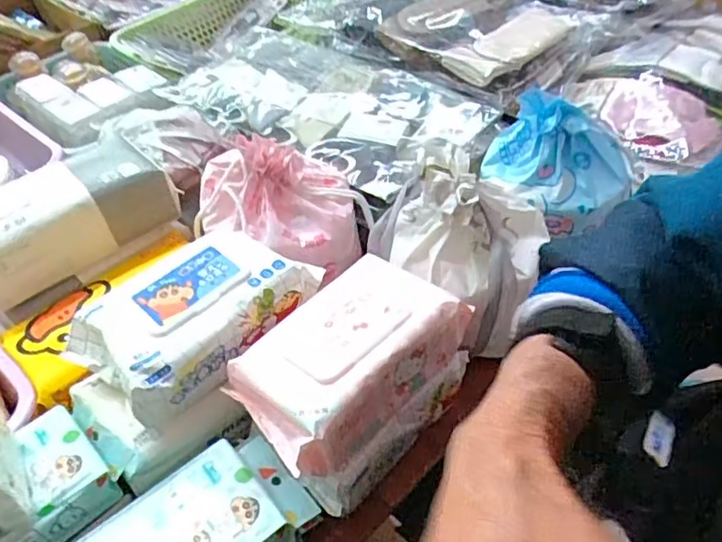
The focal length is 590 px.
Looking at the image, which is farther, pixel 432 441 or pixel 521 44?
pixel 521 44

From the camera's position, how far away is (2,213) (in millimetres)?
579

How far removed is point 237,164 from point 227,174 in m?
0.017

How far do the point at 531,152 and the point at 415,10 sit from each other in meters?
0.361

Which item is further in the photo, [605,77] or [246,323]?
[605,77]

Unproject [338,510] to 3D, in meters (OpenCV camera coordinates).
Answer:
(-0.017, 0.185, 0.461)

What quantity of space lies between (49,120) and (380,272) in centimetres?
61.6

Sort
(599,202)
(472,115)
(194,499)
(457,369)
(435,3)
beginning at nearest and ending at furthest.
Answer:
1. (194,499)
2. (457,369)
3. (599,202)
4. (472,115)
5. (435,3)

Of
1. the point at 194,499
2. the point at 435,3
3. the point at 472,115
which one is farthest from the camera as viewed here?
the point at 435,3

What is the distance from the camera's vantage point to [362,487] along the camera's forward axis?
48.5 cm

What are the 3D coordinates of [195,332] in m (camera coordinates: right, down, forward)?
(-0.129, 0.048, 0.468)

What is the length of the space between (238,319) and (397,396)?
14.1cm

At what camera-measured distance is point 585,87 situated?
761 millimetres

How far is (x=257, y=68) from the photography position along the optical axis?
86.7 cm

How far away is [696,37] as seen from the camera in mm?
803

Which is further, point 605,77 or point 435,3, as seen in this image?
point 435,3

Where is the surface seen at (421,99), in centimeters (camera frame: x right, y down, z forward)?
(8.0, -22.5, 77.8)

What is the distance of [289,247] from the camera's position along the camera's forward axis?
591mm

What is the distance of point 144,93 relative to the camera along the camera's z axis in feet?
2.792

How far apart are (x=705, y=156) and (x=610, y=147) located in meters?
0.141

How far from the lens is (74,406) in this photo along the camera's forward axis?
511 mm

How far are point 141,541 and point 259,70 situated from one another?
646 mm

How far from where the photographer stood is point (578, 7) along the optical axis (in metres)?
0.823
